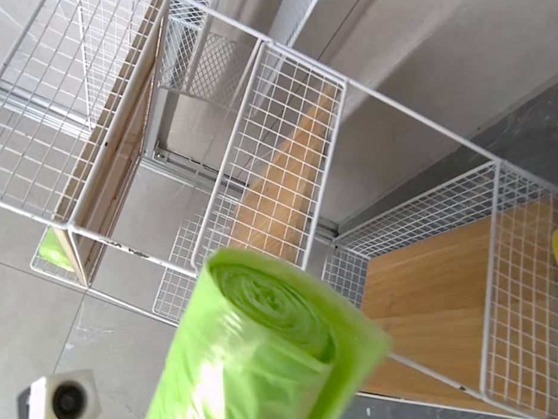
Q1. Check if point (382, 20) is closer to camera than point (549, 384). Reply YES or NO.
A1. NO

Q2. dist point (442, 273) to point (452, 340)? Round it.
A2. They're about 8 centimeters apart.

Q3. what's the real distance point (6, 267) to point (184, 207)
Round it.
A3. Just about 33 centimeters.

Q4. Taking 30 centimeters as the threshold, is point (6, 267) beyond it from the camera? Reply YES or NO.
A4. YES

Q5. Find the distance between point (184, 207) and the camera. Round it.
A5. Depth: 80 centimeters.

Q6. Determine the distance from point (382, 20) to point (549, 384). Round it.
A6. Roughly 38 centimeters in a straight line.

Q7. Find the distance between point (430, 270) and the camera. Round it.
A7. 54 centimeters, roughly.

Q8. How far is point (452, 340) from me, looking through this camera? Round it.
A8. Looks like 46 centimeters.

